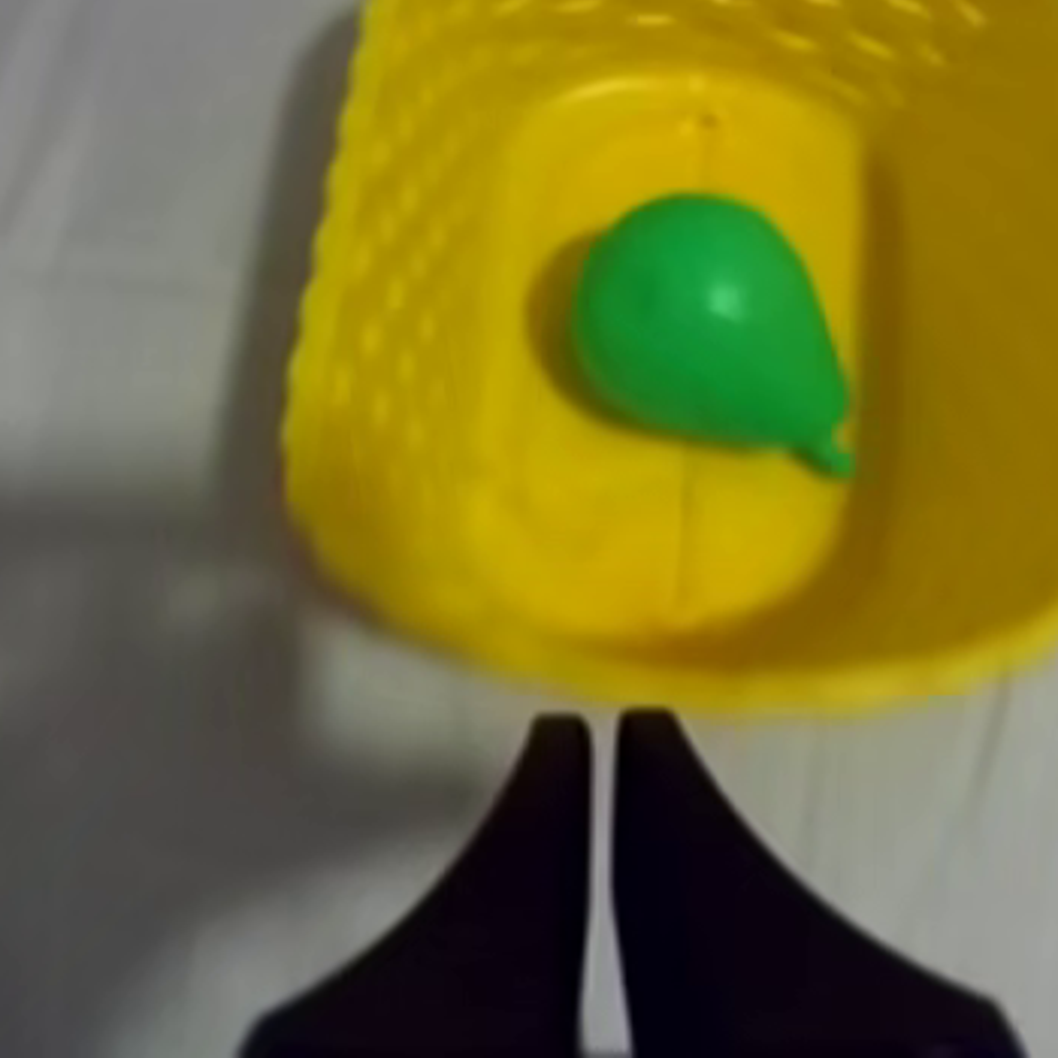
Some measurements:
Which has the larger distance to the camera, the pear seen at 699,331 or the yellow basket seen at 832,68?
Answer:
yellow basket
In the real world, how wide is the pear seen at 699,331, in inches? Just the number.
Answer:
3.0
